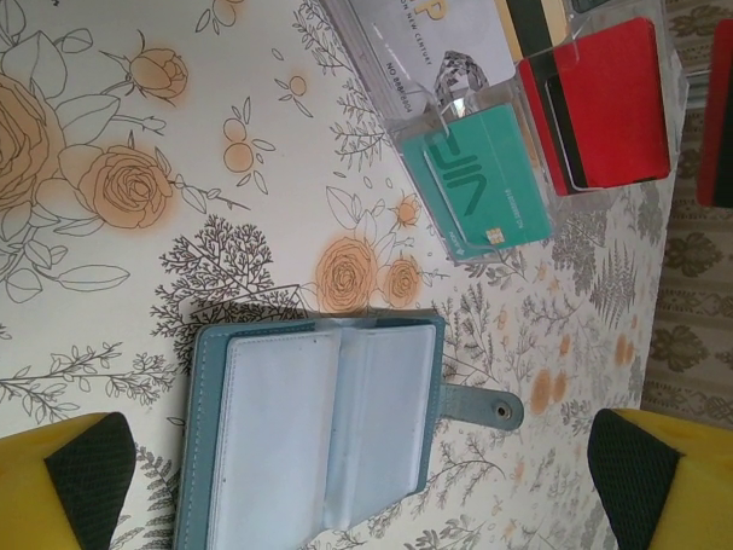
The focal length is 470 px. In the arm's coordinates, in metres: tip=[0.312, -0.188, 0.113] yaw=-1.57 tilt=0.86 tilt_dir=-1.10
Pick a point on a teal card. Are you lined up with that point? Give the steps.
Teal card: pixel (473, 175)
Spot straight below the gripper: (154, 344)
Offset right in the image ≈ 0.154 m
Offset up in the image ≈ 0.062 m
Image right, in the arm's axes = (cos(yaw), sin(yaw)) = (cos(-1.57), sin(-1.57)) = (0.001, -1.000)
Image up, in the arm's axes = (-sin(yaw), cos(yaw)) = (1.000, 0.001)
Move = offset right × image right + offset up × image up = 0.154 × (0.001, -1.000) + 0.062 × (1.000, 0.001) = (0.062, -0.154) m
New position = tip + move = (0.312, -0.188) + (0.062, -0.154) = (0.374, -0.342) m
Length of the move = √(0.062² + (-0.154)²) = 0.166 m
Lined up (within 0.02 m)? 0.166 ≥ 0.02, so no
